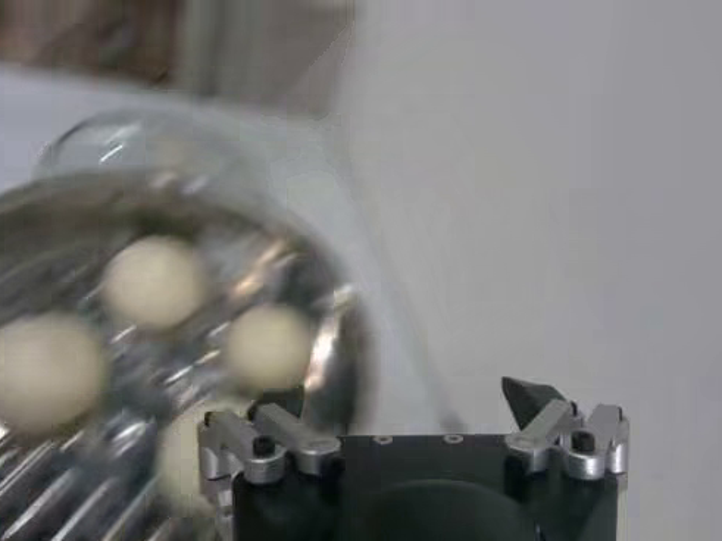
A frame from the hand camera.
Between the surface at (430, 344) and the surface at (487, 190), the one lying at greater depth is the surface at (430, 344).
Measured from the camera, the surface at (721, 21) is 344 mm away.
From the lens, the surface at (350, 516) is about 129 mm away.
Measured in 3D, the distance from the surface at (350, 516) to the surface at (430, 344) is 546 mm.
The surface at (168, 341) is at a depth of 397 mm.
